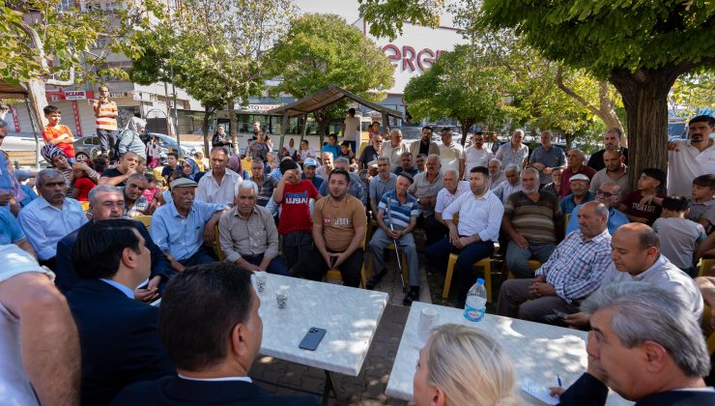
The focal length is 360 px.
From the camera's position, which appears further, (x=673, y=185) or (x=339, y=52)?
(x=339, y=52)

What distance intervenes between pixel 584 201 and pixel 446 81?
654 inches

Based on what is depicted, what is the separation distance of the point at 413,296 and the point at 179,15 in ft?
41.1

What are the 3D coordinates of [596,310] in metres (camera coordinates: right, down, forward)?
(1.05, 0.47, 1.58)

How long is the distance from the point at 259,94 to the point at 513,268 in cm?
1549

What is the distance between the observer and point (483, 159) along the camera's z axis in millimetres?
7469

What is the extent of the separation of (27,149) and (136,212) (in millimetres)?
17319

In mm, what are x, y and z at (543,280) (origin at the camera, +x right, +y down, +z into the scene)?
(1837, 768, 3553)

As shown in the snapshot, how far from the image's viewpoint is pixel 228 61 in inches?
540

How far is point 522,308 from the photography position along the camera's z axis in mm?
3256

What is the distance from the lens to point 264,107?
24.9m

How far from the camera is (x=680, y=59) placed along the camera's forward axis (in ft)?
10.9

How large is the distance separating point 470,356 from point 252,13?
48.7ft

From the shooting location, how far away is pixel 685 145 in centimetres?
470

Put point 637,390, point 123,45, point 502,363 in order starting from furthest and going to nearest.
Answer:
point 123,45 > point 637,390 > point 502,363

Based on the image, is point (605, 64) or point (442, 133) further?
point (442, 133)

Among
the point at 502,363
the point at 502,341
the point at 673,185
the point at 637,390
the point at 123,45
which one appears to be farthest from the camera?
the point at 123,45

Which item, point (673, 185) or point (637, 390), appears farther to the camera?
point (673, 185)

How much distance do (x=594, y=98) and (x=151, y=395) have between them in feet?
40.2

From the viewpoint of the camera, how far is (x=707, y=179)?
12.6ft

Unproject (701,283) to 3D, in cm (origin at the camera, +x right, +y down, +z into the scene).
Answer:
(244, 57, 254)

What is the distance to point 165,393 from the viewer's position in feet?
3.71

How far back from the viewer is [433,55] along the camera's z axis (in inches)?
1826
